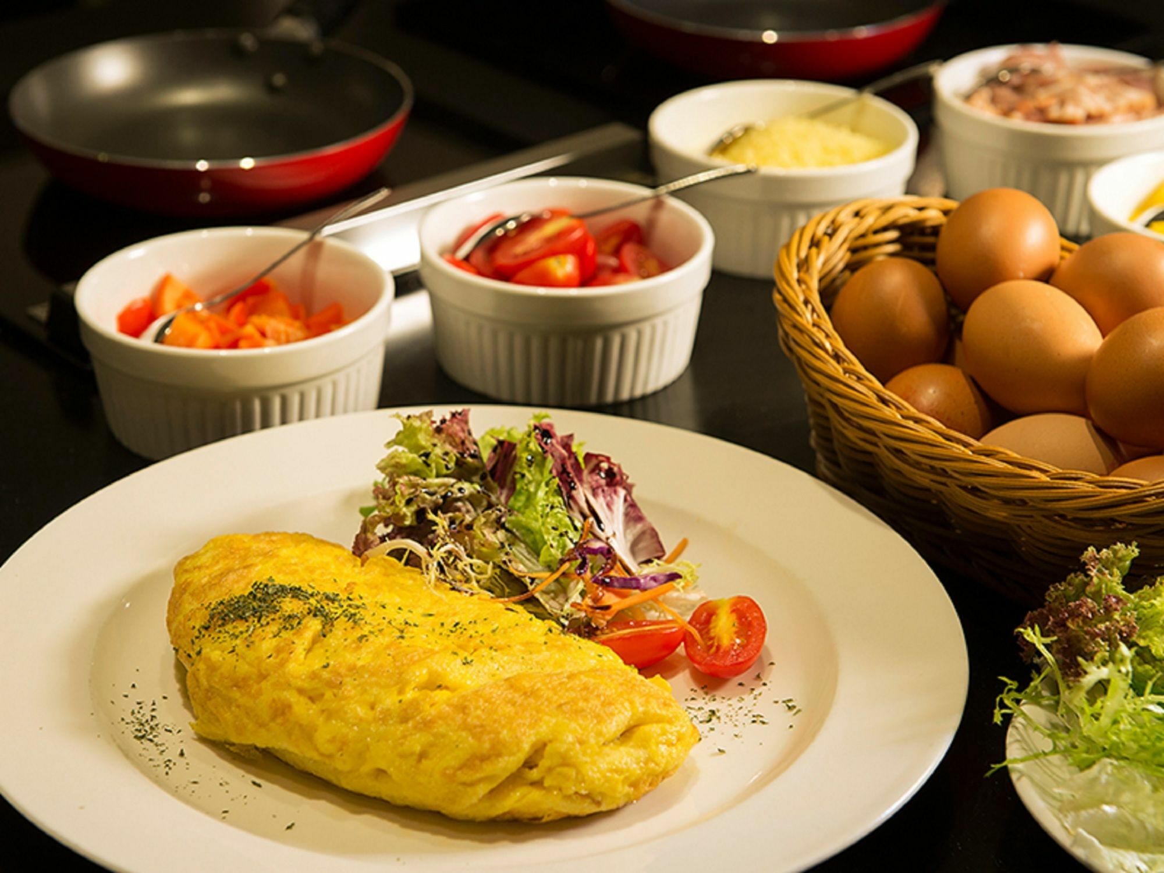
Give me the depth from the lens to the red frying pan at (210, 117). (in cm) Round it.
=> Around 92 cm.
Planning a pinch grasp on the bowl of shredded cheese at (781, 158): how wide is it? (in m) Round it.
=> I'd put it at 0.11 m.
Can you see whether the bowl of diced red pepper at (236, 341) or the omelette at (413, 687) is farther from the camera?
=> The bowl of diced red pepper is the more distant one.
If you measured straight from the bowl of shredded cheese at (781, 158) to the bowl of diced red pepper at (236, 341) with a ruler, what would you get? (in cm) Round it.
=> Around 26 cm, point to point.
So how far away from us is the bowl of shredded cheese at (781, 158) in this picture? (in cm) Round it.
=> It's roughly 85 cm from the lens.
